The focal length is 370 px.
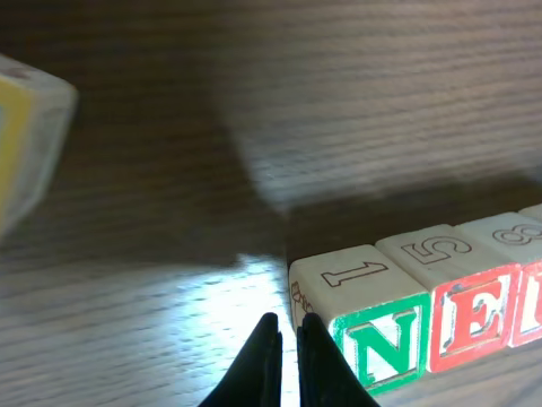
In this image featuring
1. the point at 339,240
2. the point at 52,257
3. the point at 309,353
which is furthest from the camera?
the point at 339,240

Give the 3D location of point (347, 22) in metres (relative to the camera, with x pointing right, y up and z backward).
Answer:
(0.020, 0.048, -0.095)

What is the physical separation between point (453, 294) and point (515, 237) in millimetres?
36

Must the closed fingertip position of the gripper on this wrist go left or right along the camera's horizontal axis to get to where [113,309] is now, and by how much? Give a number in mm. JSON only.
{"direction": "left", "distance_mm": 46}

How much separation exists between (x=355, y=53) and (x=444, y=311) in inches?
2.87

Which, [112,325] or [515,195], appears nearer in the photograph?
[112,325]

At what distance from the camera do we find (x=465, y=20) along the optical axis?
0.342ft

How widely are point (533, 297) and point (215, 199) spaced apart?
9.6 cm

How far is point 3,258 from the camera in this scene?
9.1 centimetres

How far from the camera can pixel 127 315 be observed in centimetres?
10.5

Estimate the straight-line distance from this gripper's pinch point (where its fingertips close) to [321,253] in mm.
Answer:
30

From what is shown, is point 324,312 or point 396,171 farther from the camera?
point 396,171

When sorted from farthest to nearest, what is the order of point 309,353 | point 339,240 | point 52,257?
1. point 339,240
2. point 52,257
3. point 309,353

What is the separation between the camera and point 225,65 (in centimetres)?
9.1

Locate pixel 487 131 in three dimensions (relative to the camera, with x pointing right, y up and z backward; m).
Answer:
(0.072, 0.024, -0.118)

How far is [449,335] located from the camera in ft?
0.32

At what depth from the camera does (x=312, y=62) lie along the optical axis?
9.6 cm

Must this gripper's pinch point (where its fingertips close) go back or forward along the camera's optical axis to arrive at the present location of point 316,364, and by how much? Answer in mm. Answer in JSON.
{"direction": "back", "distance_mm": 29}

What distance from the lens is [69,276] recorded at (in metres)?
0.10

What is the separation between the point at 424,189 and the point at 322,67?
53mm

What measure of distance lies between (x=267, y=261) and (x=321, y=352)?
0.04 m

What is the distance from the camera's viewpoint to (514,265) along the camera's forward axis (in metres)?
0.10

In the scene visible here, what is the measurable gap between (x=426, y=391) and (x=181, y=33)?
16.2 cm

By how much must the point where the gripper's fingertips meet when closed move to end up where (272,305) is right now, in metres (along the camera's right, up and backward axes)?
(-0.002, 0.001, -0.022)

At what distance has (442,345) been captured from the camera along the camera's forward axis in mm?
97

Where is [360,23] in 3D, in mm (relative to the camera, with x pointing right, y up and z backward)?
(24, 48, -96)
